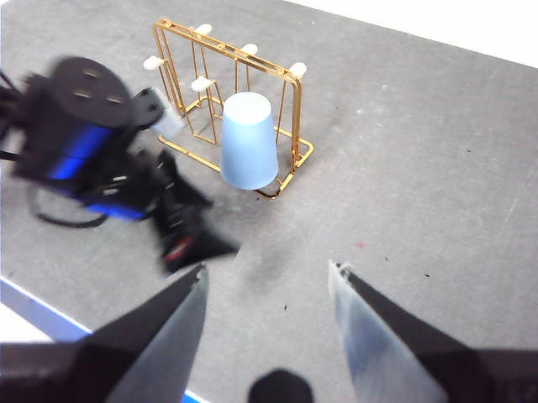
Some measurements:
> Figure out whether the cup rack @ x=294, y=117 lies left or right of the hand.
right
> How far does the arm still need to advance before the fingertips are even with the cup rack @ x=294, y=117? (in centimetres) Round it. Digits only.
37
